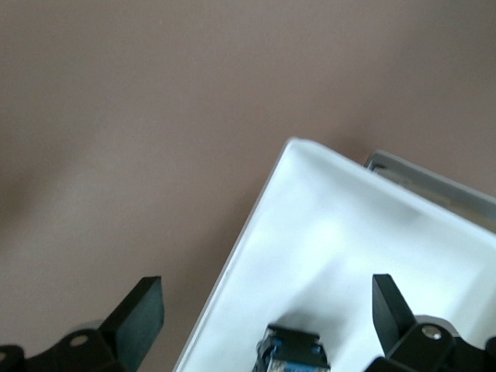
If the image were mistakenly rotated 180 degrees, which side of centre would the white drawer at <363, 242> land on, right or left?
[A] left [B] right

A

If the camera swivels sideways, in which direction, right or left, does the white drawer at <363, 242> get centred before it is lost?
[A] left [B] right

B

